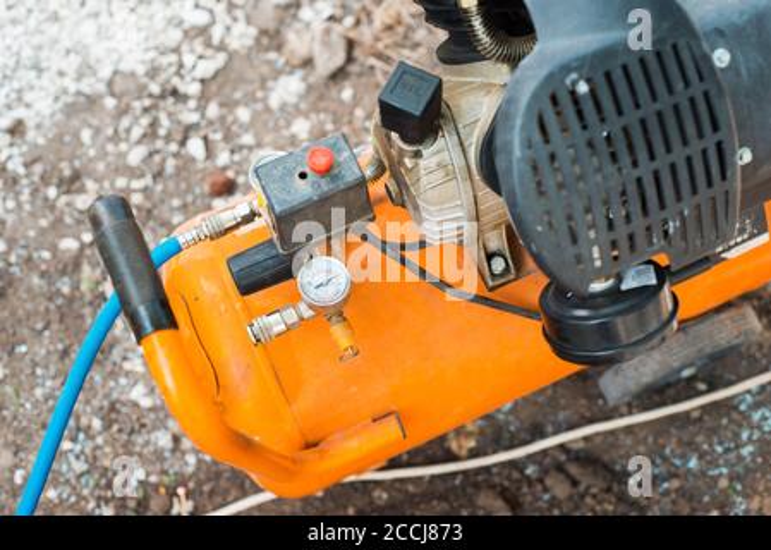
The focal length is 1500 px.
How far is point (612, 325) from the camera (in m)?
1.179
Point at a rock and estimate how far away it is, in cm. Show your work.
Position in the image: (328, 50)
Endpoints: (328, 23), (328, 76)
Size in pixels = 76 - 23 = 53 px
Real size ≈ 6.2 cm
Depth = focal length × real size / size in pixels = 1500 × 6.2 / 53 = 175.5 cm
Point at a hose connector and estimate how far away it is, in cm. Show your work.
Position in the image: (220, 224)
Endpoints: (179, 241), (256, 207)
Size in pixels = √((256 - 179)² + (241 - 207)²) = 84 px
Real size ≈ 7.1 cm
Depth = focal length × real size / size in pixels = 1500 × 7.1 / 84 = 126.8 cm
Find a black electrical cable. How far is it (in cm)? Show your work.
Position in the image: (437, 281)
Endpoints: (361, 234), (538, 320)
Size in pixels = √((538 - 361)² + (320 - 234)²) = 197 px
Real size ≈ 17.2 cm
Depth = focal length × real size / size in pixels = 1500 × 17.2 / 197 = 131.0 cm
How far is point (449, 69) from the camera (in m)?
1.234
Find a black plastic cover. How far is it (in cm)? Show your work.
Position in the image: (131, 267)
Endpoints: (103, 198), (155, 330)
Size in pixels = √((155 - 103)² + (330 - 198)²) = 142 px
Real size ≈ 11.3 cm
Depth = focal length × real size / size in pixels = 1500 × 11.3 / 142 = 119.4 cm
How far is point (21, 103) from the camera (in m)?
1.760
